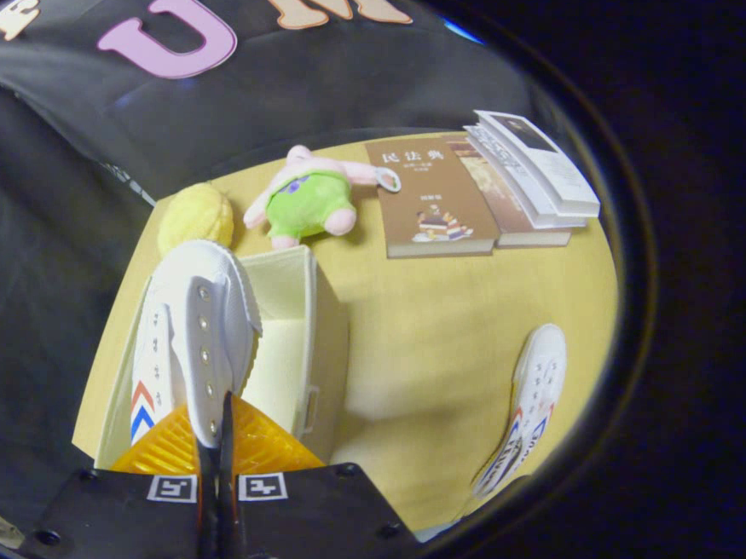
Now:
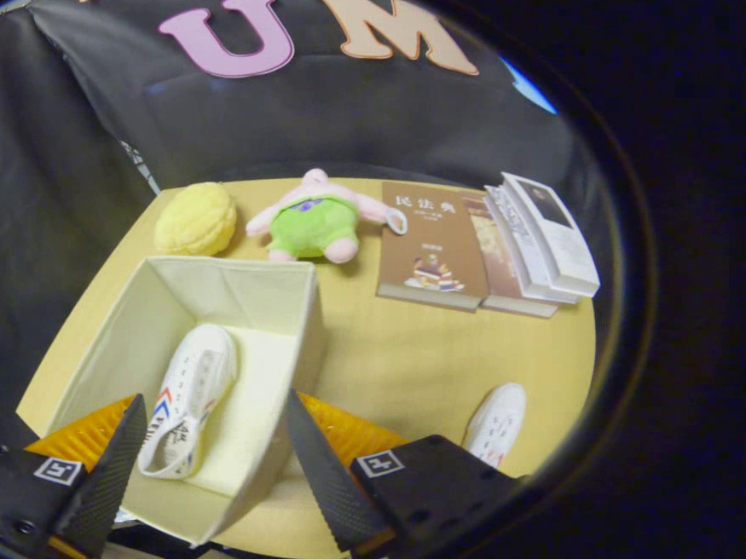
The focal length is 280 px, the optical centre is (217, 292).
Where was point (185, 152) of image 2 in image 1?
[166, 160]
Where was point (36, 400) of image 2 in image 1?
[87, 427]
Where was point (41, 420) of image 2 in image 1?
[92, 443]
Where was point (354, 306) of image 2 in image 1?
[368, 274]
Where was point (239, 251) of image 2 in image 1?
[244, 245]
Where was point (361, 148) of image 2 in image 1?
[334, 116]
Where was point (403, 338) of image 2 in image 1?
[426, 298]
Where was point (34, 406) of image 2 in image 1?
[86, 432]
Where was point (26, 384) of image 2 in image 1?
[75, 413]
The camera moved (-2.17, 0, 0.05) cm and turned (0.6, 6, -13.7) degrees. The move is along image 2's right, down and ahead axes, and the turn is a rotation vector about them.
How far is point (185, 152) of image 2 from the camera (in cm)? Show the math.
Match in image 1: (166, 160)
Lens distortion: too large to triangulate
Depth ≈ 75.4 cm
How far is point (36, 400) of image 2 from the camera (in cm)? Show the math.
Match in image 1: (87, 427)
Lens distortion: too large to triangulate
Depth ≈ 45.8 cm
